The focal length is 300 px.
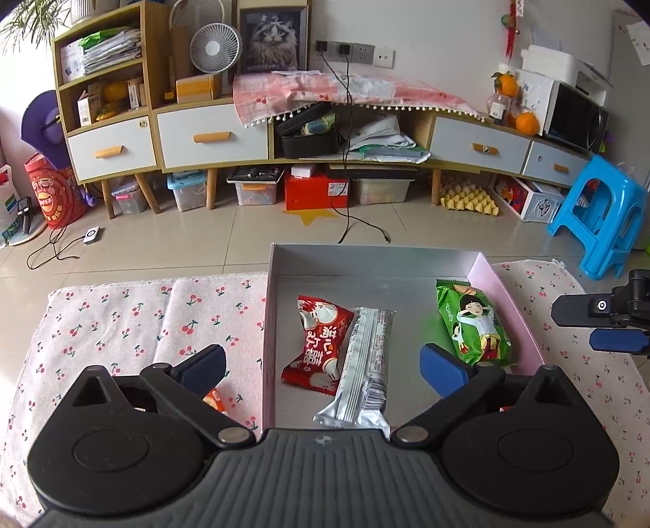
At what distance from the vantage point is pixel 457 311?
27.1 centimetres

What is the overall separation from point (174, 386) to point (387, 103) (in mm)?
979

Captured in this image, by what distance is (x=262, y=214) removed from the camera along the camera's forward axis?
1.03 m

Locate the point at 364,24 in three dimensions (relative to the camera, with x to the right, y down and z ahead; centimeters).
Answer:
(15.8, -94.3, 83.6)

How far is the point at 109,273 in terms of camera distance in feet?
2.58

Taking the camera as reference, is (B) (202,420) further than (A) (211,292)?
No

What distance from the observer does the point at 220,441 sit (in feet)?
0.19

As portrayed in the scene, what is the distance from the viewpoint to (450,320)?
0.28 meters

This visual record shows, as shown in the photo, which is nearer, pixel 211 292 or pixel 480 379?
pixel 480 379

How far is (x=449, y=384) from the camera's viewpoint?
103mm

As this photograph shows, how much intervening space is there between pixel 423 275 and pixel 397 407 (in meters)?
0.17

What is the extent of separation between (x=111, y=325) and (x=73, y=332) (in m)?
0.05

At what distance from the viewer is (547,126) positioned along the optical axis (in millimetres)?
840

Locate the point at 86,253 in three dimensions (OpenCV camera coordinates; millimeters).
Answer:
(-842, -82, 837)

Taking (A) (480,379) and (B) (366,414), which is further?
(B) (366,414)

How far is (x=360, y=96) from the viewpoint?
0.81 m

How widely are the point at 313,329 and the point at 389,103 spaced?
854 millimetres

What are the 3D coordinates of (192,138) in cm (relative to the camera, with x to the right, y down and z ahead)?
(-41.2, -43.7, 82.8)

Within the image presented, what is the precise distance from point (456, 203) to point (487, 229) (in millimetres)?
170

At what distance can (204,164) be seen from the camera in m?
0.90

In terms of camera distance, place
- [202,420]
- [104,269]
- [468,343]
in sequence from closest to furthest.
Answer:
[202,420]
[468,343]
[104,269]

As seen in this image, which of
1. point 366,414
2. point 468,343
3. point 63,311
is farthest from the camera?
point 63,311

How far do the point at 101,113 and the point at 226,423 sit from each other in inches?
46.76
